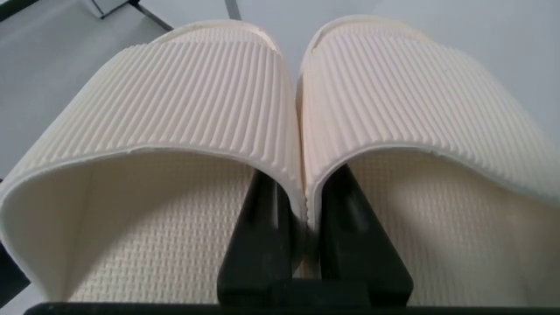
Looking through the camera, the surface at (x=531, y=50) is about 372 mm away.
Looking through the camera, the surface at (x=548, y=54) is about 364 mm away.
The Euclidean distance from the surface at (x=548, y=54) to the surface at (x=531, y=50) measures 18 mm.
